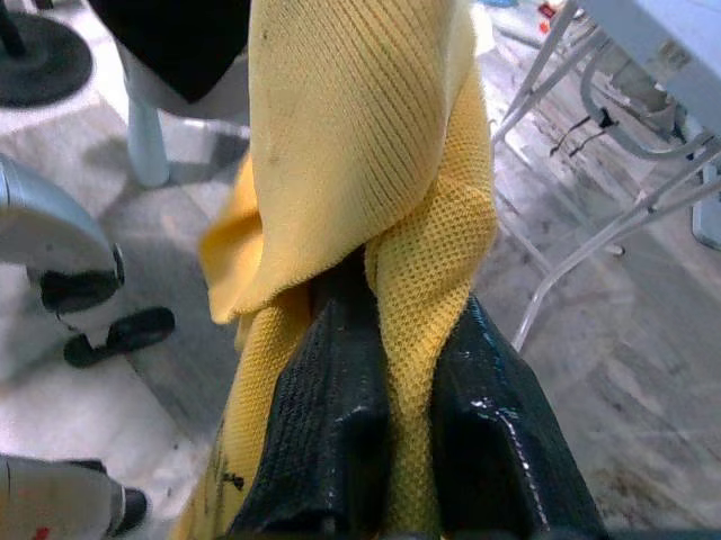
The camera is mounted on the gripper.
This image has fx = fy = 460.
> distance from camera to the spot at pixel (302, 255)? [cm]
Approximately 8.0 cm.
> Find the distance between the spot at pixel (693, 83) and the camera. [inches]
18.2 in, roughly.
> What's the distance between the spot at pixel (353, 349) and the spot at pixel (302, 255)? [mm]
25 mm
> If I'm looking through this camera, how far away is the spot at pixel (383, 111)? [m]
Approximately 0.060 m.
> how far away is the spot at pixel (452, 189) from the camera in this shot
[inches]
It's about 2.5 in away.
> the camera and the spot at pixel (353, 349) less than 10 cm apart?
yep
